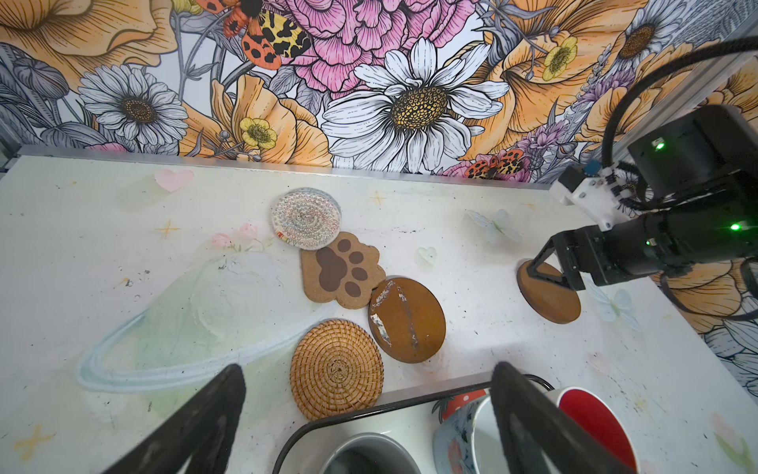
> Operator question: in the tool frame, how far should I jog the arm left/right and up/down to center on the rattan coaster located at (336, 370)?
left 36 mm and down 189 mm
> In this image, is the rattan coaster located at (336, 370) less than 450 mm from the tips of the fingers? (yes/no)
yes
